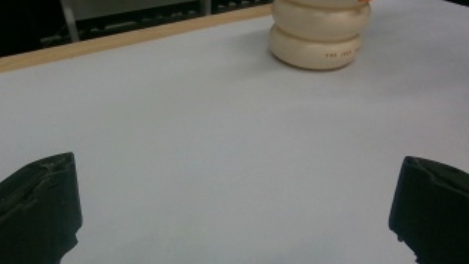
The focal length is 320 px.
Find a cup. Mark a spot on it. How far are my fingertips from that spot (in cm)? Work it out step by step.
Where the fingertips would meet: pixel (232, 175), depth ≈ 11.4 cm
Cup: pixel (321, 29), depth ≈ 31.3 cm
Ahead = object depth − fingertip depth = 31.3 − 11.4 = 19.9 cm
Right of the fingertips ≈ 10.6 cm
Down from the fingertips ≈ -13.2 cm
Total distance = √(ahead² + right² + down²) = √(19.9² + 10.6² + (-13.2)²) = 26.1 cm
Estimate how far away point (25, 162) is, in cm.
24.0
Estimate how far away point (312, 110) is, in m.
0.29
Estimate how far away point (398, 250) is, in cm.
18.3
